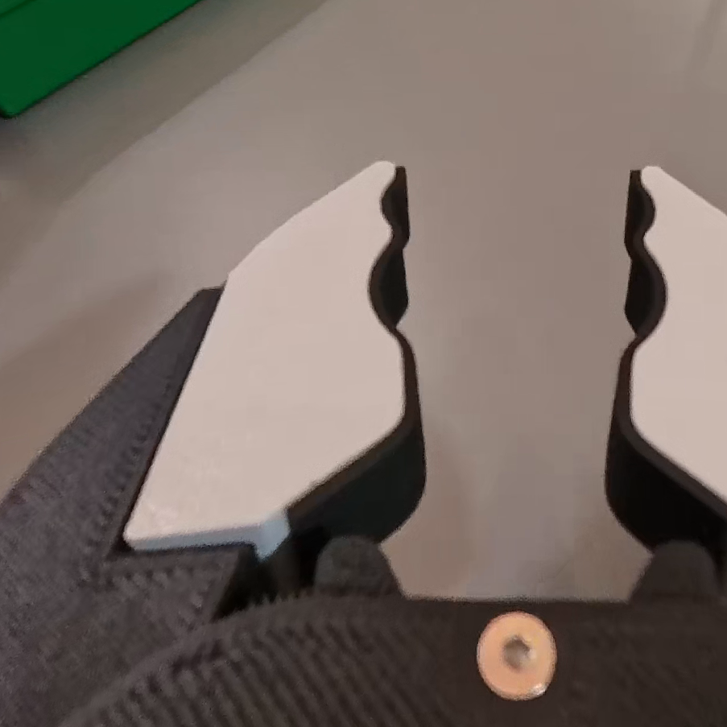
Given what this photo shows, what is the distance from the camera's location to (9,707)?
0.217 feet

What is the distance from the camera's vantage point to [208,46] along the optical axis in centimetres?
38.8

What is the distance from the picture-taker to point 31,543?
76 millimetres

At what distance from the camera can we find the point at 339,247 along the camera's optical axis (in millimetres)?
104

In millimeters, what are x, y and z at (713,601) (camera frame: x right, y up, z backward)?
(32, -21, -59)

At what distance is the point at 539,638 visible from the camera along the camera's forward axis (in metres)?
0.057

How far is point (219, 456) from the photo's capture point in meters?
0.080

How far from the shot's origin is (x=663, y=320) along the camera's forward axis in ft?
0.273

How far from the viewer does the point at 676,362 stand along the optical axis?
7.7 cm

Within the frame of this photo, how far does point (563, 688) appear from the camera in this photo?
54 mm

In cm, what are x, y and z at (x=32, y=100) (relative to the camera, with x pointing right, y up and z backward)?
(-17.7, 15.2, -39.0)
